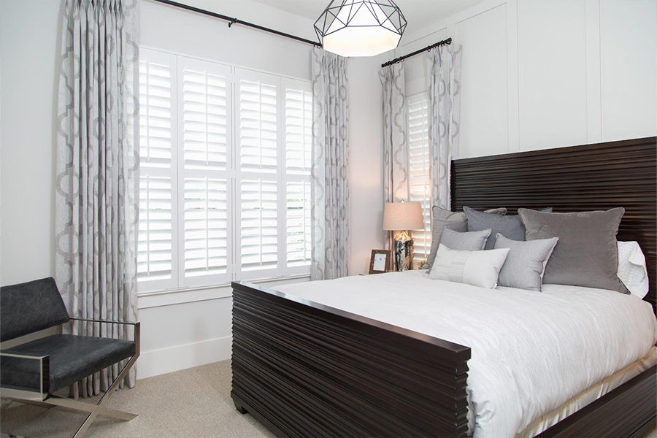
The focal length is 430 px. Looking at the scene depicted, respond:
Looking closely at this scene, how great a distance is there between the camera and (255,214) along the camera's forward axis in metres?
3.58

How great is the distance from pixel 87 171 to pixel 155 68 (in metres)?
0.91

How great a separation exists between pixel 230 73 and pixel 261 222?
4.05ft

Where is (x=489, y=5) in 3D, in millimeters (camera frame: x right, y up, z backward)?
(1344, 1783, -3564)

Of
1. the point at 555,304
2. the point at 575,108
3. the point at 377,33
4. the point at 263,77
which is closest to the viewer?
the point at 555,304

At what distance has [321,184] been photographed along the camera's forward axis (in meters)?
3.91

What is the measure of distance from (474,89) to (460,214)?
1.19m

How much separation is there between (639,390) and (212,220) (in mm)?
2853

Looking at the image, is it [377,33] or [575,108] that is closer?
[377,33]

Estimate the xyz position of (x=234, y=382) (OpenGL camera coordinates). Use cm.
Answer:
(-56, -97, -254)

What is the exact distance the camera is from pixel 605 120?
2.87m

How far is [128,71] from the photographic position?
9.61 feet

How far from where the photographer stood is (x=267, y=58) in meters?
3.69

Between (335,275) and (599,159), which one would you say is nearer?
(599,159)

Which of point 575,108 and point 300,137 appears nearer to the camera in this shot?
point 575,108

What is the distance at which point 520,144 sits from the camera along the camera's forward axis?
3381 mm

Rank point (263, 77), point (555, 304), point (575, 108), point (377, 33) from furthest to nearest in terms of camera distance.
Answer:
1. point (263, 77)
2. point (575, 108)
3. point (377, 33)
4. point (555, 304)

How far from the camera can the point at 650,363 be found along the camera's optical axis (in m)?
2.32

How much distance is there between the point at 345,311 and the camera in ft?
6.04

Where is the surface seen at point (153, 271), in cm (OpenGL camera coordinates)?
(-126, -38, -309)

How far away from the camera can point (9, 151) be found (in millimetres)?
2568

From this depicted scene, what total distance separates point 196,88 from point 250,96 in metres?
0.46

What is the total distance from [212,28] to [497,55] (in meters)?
2.32
